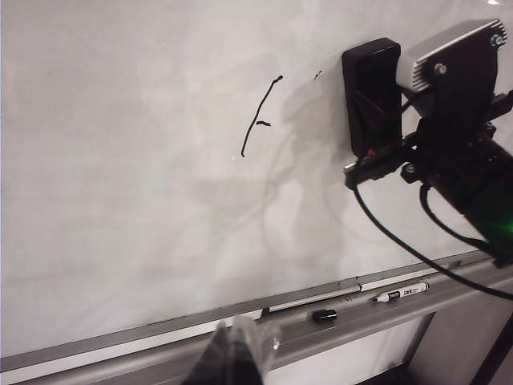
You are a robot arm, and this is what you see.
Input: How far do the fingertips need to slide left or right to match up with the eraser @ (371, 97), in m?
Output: The lateral offset of the eraser @ (371, 97) from the gripper fingertips is 0.115 m to the right.
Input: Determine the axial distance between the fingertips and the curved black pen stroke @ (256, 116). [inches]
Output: In the gripper's forward direction, the gap from the tips to the curved black pen stroke @ (256, 116) measures 10.8 in.
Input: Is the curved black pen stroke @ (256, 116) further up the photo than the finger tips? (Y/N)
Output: Y.
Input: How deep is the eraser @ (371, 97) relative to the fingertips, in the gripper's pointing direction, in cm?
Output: The axial distance from the jaws to the eraser @ (371, 97) is 30.3 cm.
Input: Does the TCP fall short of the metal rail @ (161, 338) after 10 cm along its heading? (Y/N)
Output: Y
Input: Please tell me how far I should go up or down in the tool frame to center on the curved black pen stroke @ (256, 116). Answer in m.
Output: The gripper's vertical error to the curved black pen stroke @ (256, 116), expressed in its own frame, is 0.024 m down.
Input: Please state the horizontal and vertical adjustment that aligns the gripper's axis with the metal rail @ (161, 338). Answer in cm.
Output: The in-plane displacement from the gripper axis to the metal rail @ (161, 338) amounts to 11.0 cm to the left and 26.9 cm down.
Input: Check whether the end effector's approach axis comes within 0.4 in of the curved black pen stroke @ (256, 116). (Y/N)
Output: N
